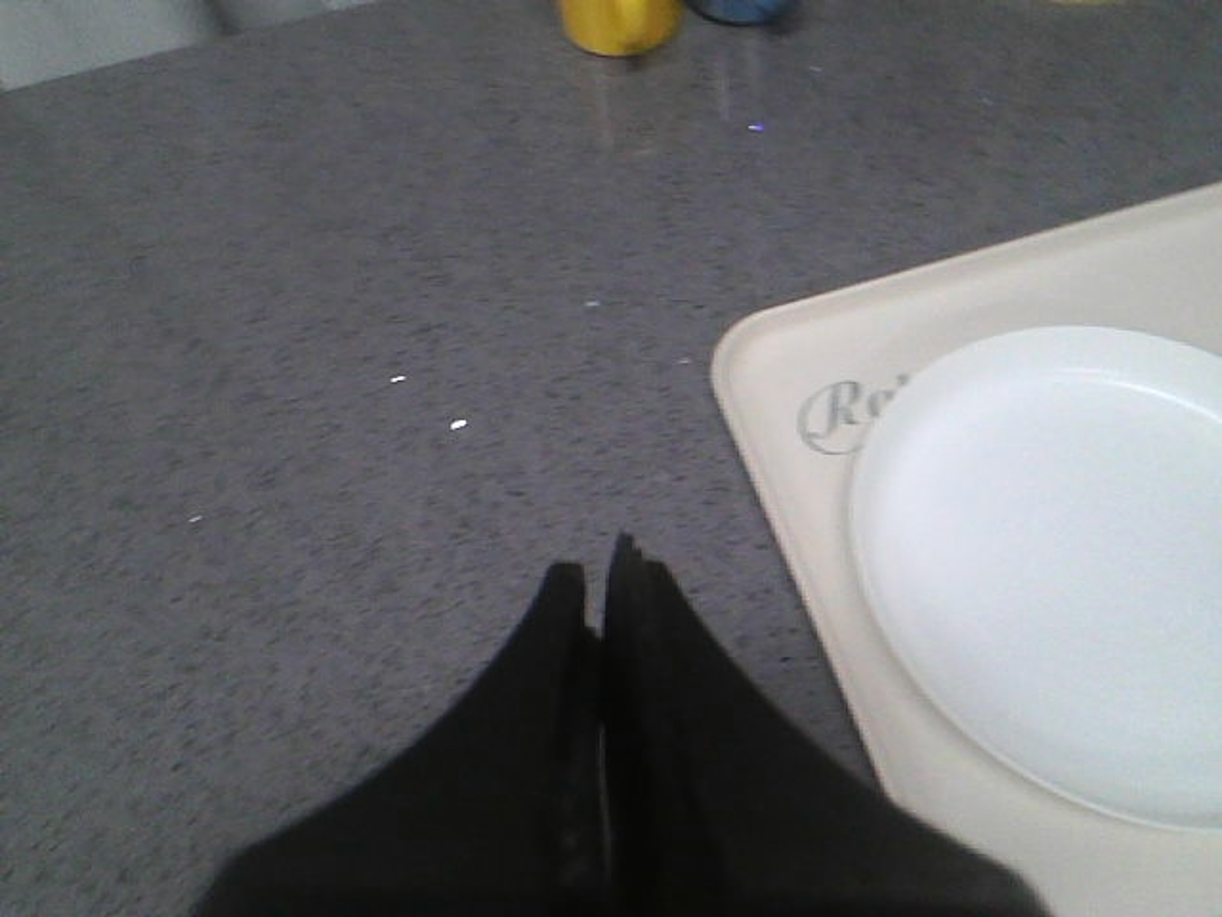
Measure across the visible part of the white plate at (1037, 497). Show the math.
Real size ≈ 17.0 cm
Edge pixels: (1035, 329), (1035, 778)
Size in pixels = 778 - 329 = 449 px
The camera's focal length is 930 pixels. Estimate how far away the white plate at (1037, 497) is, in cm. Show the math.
Depth = focal length · real size / size in pixels = 930 · 17.0 / 449 = 35.2 cm
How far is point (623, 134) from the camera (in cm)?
49.3
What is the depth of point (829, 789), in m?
0.070
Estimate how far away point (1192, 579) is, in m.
0.335
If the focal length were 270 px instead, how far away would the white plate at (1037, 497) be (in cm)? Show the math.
Depth = focal length · real size / size in pixels = 270 · 17.0 / 449 = 10.2 cm
